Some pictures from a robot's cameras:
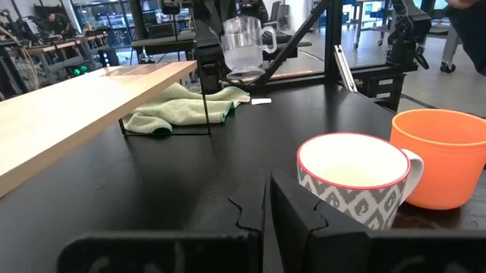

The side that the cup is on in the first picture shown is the right.
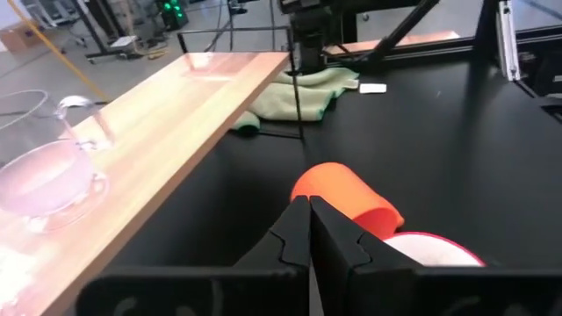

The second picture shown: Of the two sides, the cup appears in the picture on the left.
